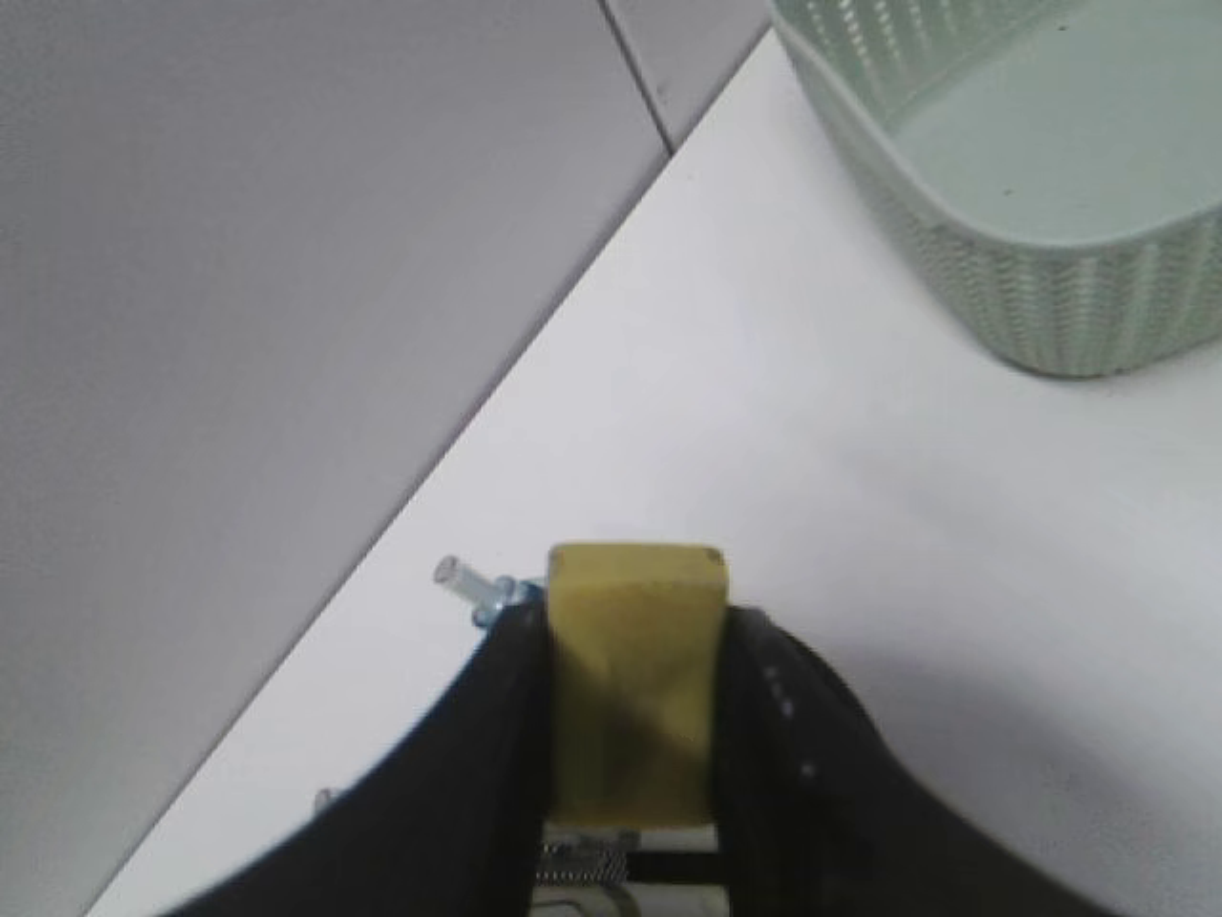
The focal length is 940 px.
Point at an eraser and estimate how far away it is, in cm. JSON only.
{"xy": [631, 698], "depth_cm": 10.9}
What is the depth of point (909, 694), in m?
0.25
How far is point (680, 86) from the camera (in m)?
0.35
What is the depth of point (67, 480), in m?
0.24
